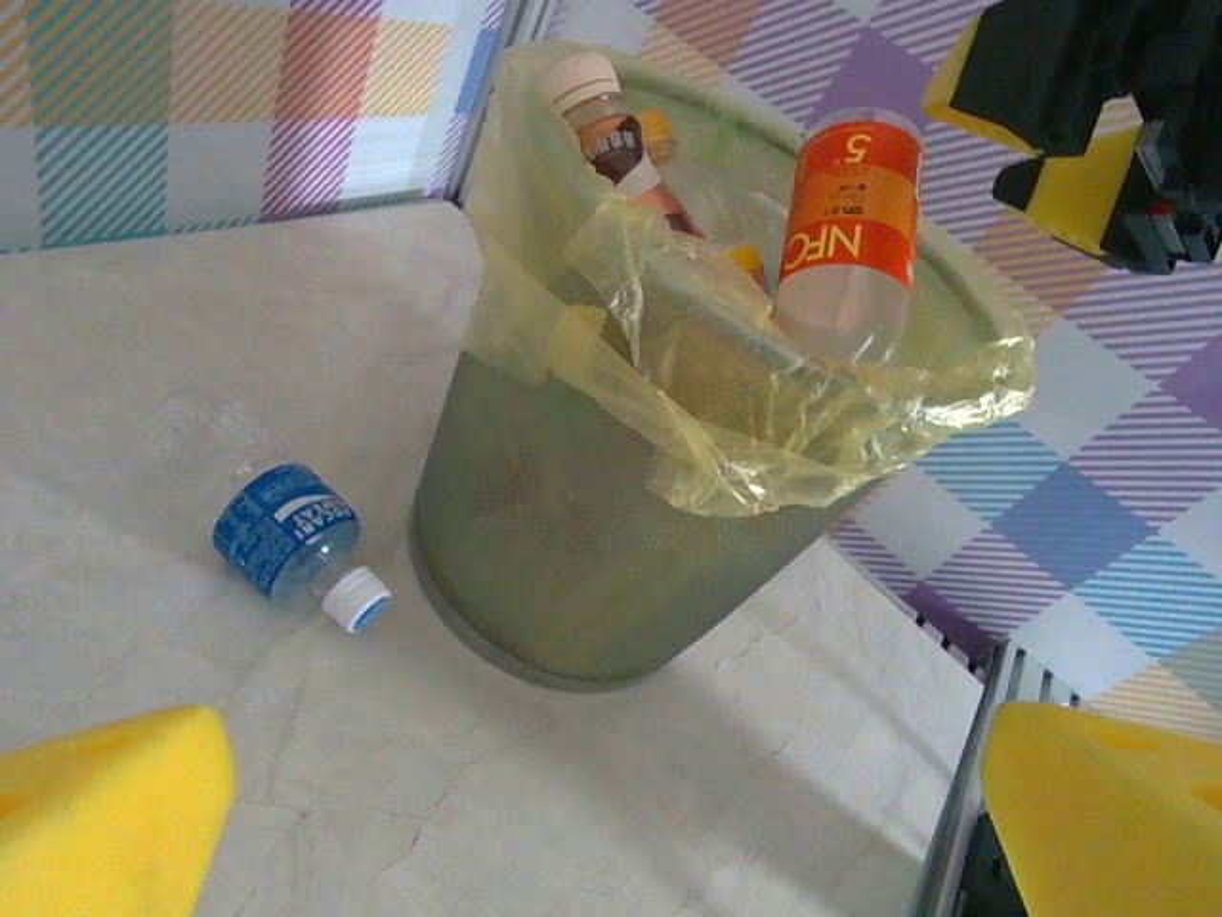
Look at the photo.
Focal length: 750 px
### Of the two upright gridlines in a rule-of-thirds overlay, which one, right or left, is more distant from the blue-labelled bottle at (287,530)?
Right

### If this picture were projected onto a translucent screen, which side would the blue-labelled bottle at (287,530) be on for someone watching from behind it: right or left?
Right

